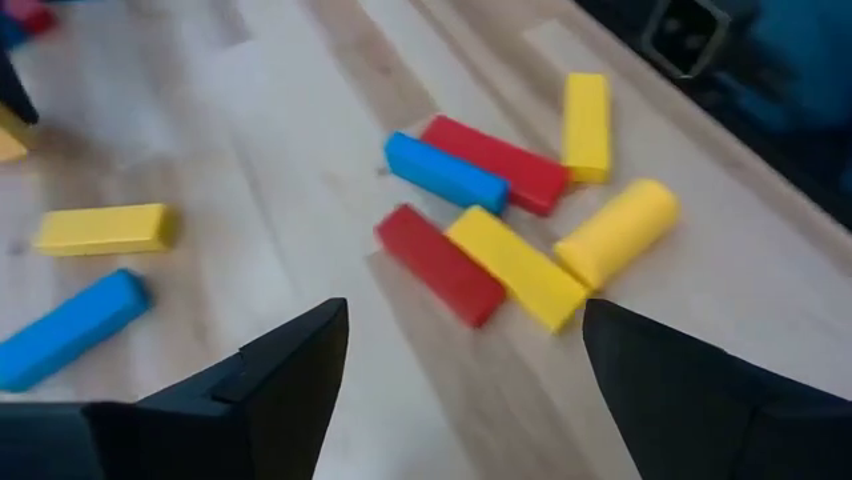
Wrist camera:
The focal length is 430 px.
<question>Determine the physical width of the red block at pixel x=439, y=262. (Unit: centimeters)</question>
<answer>approximately 2.6 centimeters</answer>
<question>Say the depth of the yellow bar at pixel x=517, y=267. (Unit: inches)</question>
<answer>approximately 8.5 inches</answer>
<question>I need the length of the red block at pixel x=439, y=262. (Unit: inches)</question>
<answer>approximately 3.0 inches</answer>
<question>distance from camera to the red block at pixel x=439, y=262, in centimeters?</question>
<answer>approximately 22.3 centimeters</answer>
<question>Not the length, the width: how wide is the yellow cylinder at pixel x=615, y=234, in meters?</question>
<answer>approximately 0.030 meters</answer>
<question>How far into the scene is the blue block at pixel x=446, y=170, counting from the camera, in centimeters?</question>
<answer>approximately 24.0 centimeters</answer>
